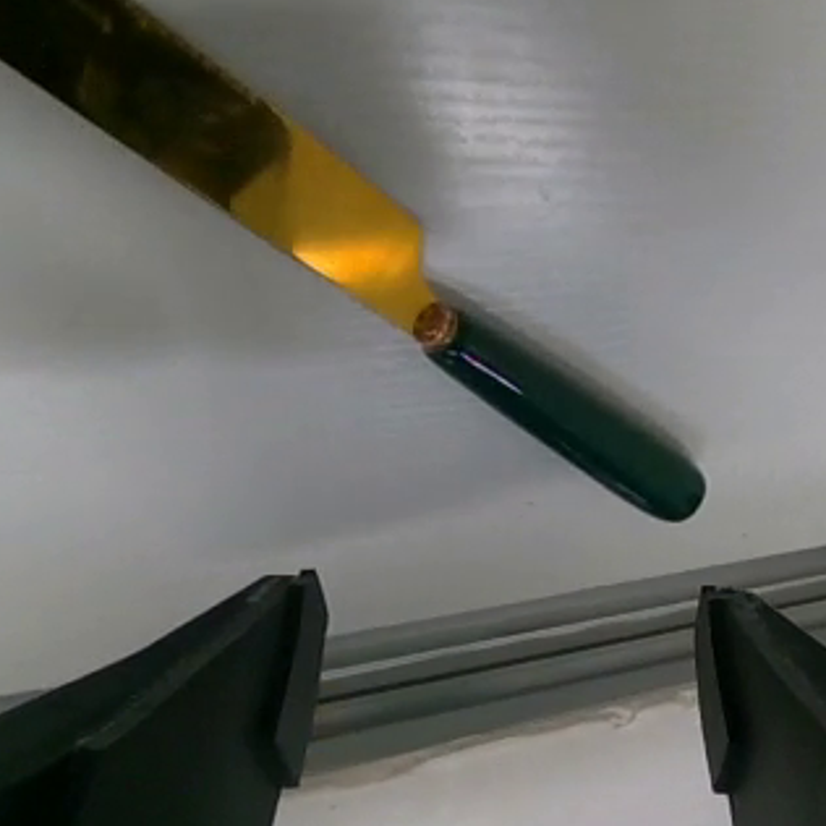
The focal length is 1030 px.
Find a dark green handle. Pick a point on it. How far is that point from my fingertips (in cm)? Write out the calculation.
Where the fingertips would meet: at (501, 605), depth ≈ 14.9 cm
Dark green handle: at (539, 396), depth ≈ 18.7 cm
Forward = object depth - fingertip depth = 18.7 - 14.9 = 3.8 cm
Right of the fingertips ≈ 0.5 cm
Down from the fingertips ≈ -3.4 cm
Total distance = sqrt(forward^2 + right^2 + down^2) = sqrt(3.8^2 + 0.5^2 + (-3.4)^2) = 5.1 cm
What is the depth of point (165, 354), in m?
0.160
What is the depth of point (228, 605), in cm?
13.2
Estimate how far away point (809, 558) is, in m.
0.282
